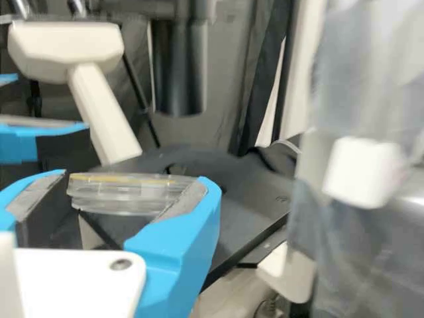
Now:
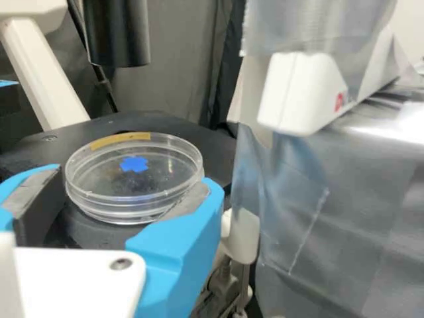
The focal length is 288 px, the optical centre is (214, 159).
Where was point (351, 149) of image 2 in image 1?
[410, 217]
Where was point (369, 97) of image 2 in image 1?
[420, 160]
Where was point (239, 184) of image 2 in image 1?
[294, 230]
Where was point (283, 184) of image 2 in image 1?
[344, 239]
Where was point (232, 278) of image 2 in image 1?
[279, 312]
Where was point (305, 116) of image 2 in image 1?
[372, 193]
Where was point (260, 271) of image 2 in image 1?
[317, 314]
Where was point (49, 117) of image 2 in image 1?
[108, 153]
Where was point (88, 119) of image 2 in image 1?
[141, 153]
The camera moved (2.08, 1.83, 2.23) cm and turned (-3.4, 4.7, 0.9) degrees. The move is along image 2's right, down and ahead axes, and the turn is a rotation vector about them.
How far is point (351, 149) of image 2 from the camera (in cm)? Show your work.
In image 1: (410, 217)
Lens distortion: small
With the camera's turn undone = (410, 217) rotated by (3.4, -4.7, -0.9) degrees = (376, 194)
Parallax in y = 194 - 149 = 45 px
Pixels from centre = 194 - 159 = 35 px
Depth = (focal length · move down - pixels from centre · move ahead) / parallax = (288 · 1.83 - 35 · 2.23) / 45 = (527.04 - 78.05) / 45 = 448.99 / 45 = 10.0 cm
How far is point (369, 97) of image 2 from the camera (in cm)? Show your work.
In image 1: (420, 160)
Lens distortion: small
With the camera's turn undone = (420, 160) rotated by (3.4, -4.7, -0.9) degrees = (386, 140)
Parallax in y = 140 - 97 = 43 px
Pixels from centre = 140 - 159 = -19 px
Depth = (focal length · move down - pixels from centre · move ahead) / parallax = (288 · 1.83 - (-19) · 2.23) / 43 = (527.04 - (-42.37)) / 43 = 569.41 / 43 = 13.2 cm
